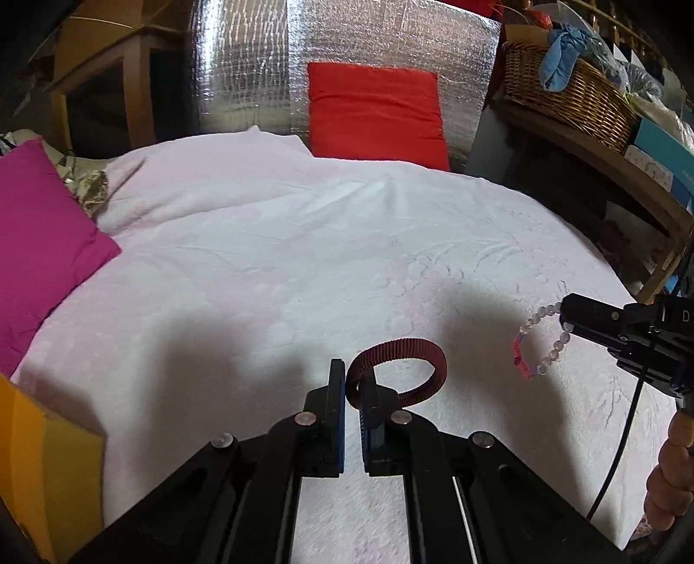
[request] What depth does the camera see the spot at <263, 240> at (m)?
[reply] 0.306
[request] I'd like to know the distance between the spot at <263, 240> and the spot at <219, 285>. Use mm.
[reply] 86
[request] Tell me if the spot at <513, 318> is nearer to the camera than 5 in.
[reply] no
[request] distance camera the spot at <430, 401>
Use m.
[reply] 0.183
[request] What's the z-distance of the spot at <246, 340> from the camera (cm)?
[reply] 20.8
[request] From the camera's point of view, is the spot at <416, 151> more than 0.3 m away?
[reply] yes
